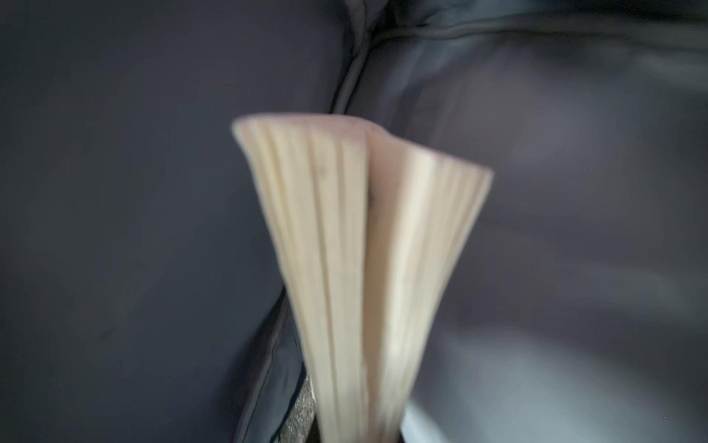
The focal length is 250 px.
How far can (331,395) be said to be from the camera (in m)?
0.064

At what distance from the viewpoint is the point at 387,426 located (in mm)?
64

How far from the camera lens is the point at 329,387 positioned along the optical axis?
0.064 metres

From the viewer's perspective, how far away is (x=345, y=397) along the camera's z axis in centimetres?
7.3

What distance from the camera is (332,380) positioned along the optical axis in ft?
0.211

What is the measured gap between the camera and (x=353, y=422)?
0.068 m

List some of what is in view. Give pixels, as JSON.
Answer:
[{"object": "navy book", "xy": [364, 250]}]
